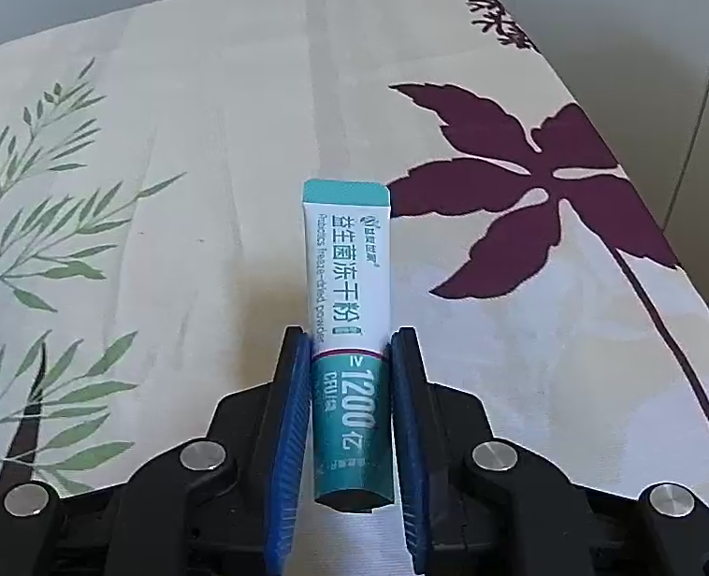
From the camera's point of view, is the point at [252, 76] or the point at [544, 476] farther away?
the point at [252, 76]
need distance the point at [686, 483] to the point at [7, 325]
Answer in centimeters.
21.7 centimeters
Is the point at [686, 483] nearer than 8.3 centimeters to the camera or not? Yes or no?
no
I'm trying to tell which is farther from the camera, the point at [398, 160] or the point at [430, 348].
the point at [398, 160]
the depth at the point at [7, 325]? Answer in centimeters.
18.1 centimeters
Measure how far the point at [430, 348] and the point at [398, 160] are from each other. Answer in centimeters.
8.1 centimeters
Please give distance of the point at [544, 476] from the point at [25, 363]. Answer in centimeters.
16.5 centimeters
